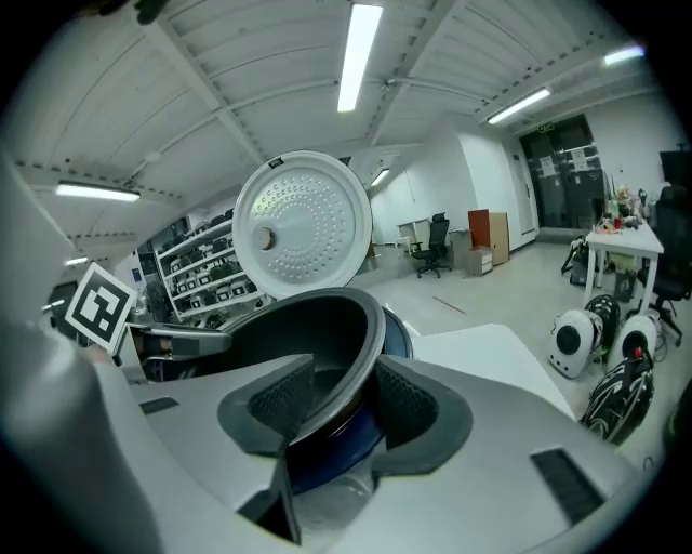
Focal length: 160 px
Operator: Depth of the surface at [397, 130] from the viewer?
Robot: Estimated at 2.5 metres.
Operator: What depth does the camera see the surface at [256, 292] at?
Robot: Maybe 2.4 metres.
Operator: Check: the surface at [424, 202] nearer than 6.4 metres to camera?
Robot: yes
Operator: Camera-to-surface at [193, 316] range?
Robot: 2.6 metres, roughly.
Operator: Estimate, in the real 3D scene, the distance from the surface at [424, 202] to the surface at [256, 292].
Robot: I get 3.9 metres.
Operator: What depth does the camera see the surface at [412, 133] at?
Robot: 2.6 metres, roughly.
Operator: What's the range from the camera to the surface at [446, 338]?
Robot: About 0.4 metres.
